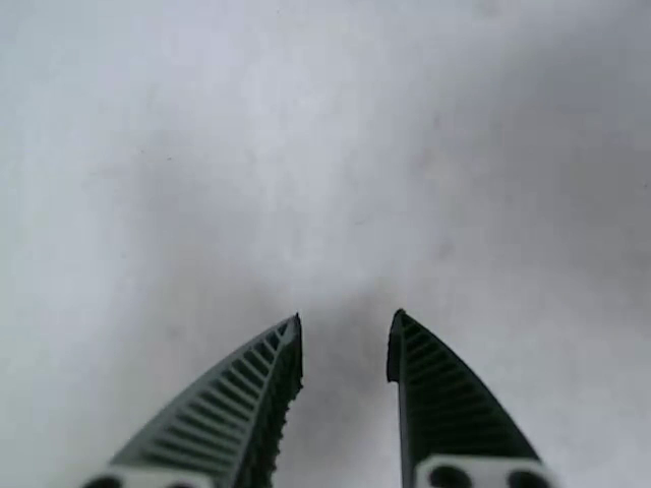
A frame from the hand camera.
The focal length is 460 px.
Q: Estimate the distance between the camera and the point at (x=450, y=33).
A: ~15.6 centimetres
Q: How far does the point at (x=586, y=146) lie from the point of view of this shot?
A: ~13.5 centimetres
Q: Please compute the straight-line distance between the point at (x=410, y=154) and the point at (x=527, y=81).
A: ~4.2 centimetres
